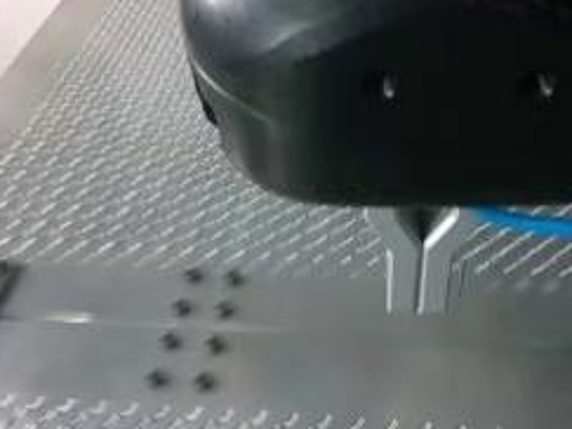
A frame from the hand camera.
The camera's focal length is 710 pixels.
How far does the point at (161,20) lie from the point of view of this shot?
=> 32.1 in or so.
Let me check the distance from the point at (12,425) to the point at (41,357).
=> The distance is about 2.0 in.
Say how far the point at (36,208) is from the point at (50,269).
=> My estimate is 2.9 in.
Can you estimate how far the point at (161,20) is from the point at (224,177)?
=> ~11.3 in
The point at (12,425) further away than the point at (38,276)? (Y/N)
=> N
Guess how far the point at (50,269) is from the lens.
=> Roughly 21.5 in.
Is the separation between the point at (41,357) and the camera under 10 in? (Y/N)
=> N
